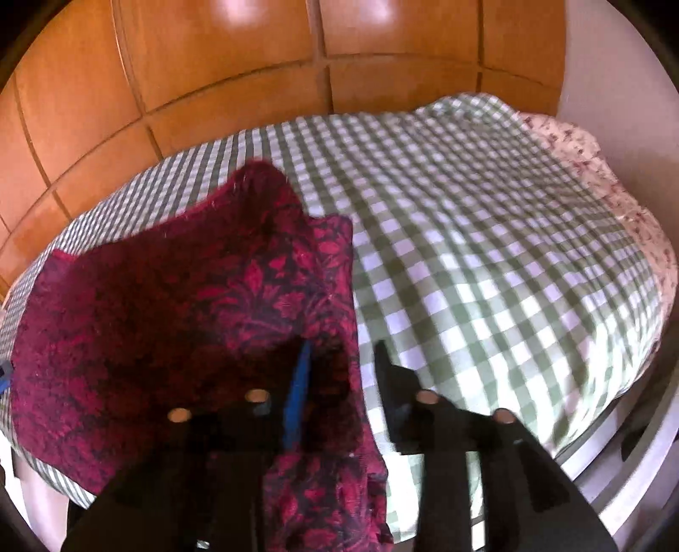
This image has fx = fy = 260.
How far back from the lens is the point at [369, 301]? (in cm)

18.2 cm.

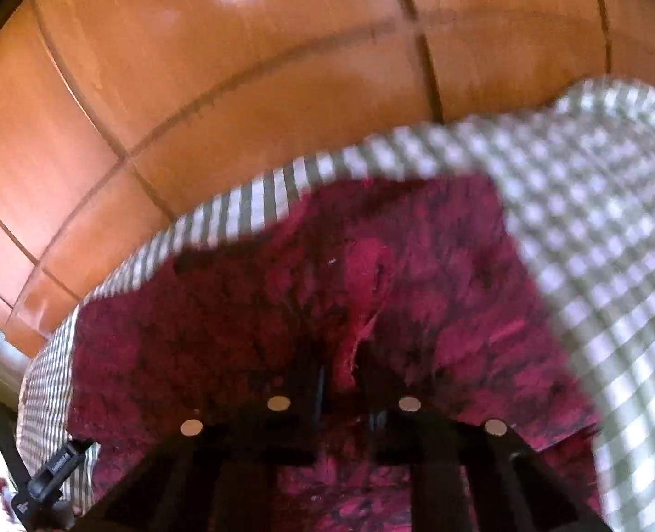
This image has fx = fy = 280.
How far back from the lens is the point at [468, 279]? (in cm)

13.9 cm.

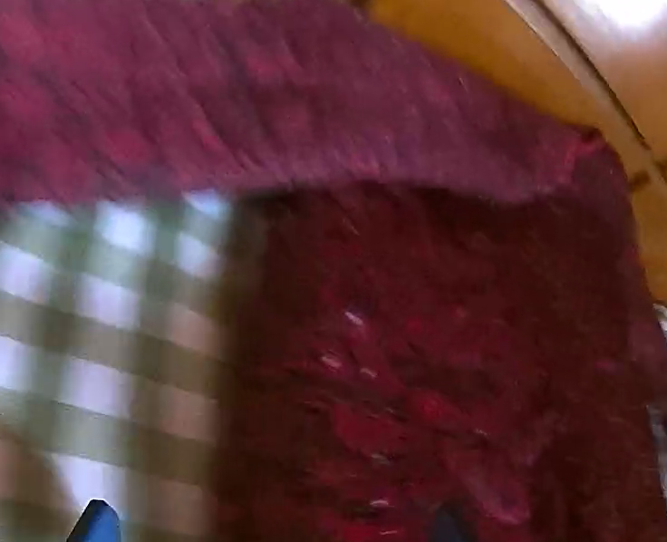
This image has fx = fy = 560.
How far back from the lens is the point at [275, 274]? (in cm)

20.8 cm.

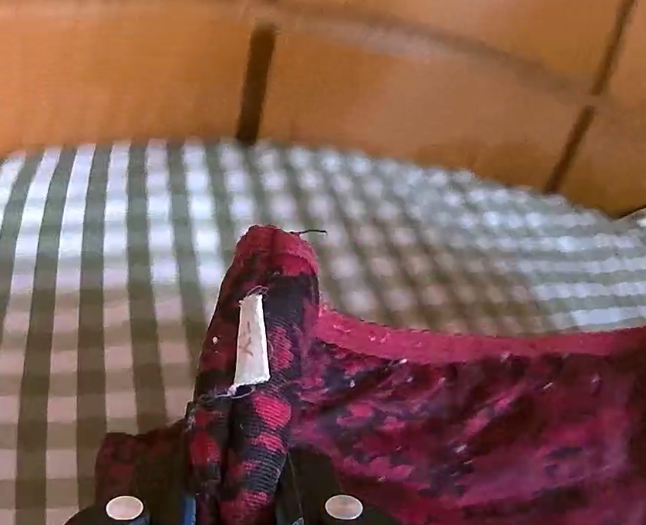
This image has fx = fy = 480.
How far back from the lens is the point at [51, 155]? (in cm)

33.0 cm.

